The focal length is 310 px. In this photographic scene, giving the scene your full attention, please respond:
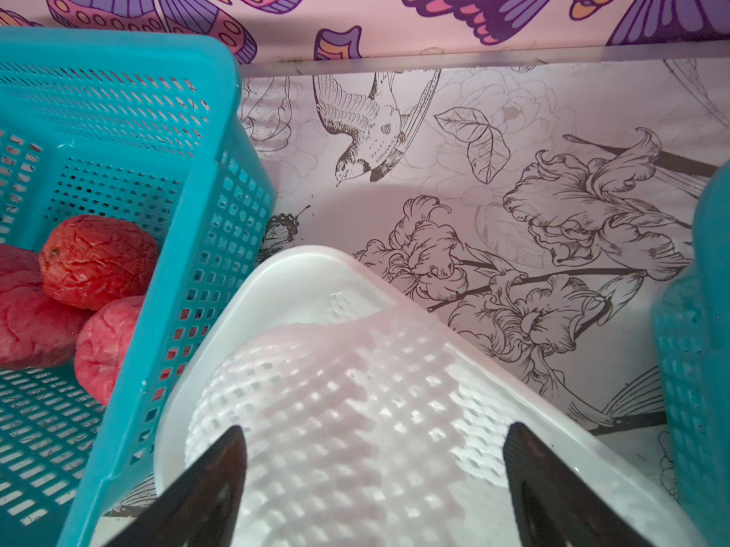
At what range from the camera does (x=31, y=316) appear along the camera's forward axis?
9.01 inches

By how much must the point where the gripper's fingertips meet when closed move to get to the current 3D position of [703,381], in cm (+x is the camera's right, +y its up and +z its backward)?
(9.7, 1.9, 0.7)

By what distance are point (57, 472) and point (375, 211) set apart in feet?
0.810

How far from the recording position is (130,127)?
0.859ft

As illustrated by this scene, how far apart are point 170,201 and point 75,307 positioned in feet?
0.353

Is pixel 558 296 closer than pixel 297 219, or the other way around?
pixel 558 296

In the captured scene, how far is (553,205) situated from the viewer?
201 mm

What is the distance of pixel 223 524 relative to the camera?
0.277 feet

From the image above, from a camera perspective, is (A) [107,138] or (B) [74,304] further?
(A) [107,138]

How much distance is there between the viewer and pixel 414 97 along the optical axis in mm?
242

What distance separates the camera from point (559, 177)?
0.664 ft

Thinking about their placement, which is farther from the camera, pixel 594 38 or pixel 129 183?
pixel 129 183

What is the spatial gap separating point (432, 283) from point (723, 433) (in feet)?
0.476

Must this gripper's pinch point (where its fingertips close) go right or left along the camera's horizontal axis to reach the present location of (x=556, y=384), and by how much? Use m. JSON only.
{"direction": "right", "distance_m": 0.113}

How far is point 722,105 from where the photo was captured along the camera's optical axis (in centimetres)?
18.3

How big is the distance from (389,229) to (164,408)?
174mm

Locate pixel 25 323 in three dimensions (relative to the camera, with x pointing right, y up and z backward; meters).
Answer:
(-0.241, -0.033, -0.227)

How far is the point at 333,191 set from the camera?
24.7 cm

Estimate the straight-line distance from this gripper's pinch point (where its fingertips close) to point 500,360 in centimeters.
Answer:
12.9

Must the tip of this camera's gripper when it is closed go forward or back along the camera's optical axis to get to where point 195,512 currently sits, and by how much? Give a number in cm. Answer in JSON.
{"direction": "back", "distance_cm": 2.4}

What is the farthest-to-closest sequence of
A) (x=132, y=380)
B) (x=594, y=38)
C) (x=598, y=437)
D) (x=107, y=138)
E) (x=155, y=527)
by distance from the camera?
1. (x=107, y=138)
2. (x=594, y=38)
3. (x=598, y=437)
4. (x=132, y=380)
5. (x=155, y=527)

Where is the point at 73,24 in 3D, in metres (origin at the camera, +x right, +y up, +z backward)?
(-0.296, 0.237, -0.318)

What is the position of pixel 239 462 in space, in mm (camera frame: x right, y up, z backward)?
(-37, -53, -94)

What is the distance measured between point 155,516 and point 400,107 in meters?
0.257

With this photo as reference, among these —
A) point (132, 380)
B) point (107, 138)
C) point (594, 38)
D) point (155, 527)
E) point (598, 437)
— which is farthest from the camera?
point (107, 138)

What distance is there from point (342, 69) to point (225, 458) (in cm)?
28.5

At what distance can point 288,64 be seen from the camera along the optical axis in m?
0.303
